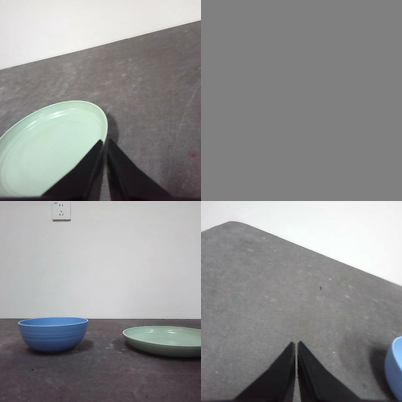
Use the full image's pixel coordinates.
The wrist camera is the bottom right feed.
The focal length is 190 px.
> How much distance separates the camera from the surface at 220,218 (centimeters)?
67.4cm
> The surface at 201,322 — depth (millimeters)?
256mm
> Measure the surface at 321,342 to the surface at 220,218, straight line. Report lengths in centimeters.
60.2cm
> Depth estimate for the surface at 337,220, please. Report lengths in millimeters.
643mm
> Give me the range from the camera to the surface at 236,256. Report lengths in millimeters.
446mm
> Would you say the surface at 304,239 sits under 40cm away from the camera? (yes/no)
No
